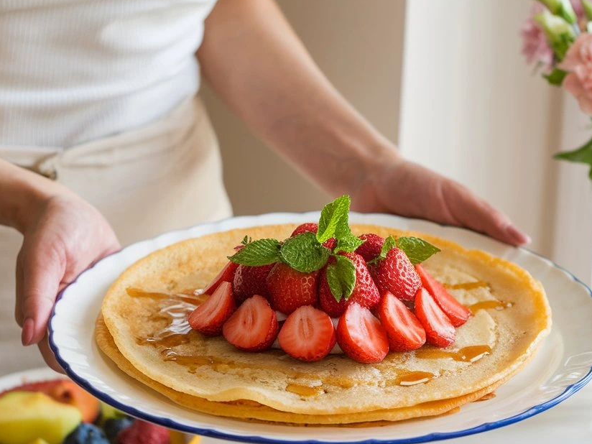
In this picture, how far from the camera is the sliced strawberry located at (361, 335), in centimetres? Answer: about 77.1 centimetres
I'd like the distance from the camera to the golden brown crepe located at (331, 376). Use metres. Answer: about 0.764 metres
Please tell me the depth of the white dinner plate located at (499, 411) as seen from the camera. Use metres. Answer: about 0.729 metres
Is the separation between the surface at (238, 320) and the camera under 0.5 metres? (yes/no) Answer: no
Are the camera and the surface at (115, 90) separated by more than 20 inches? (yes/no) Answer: yes
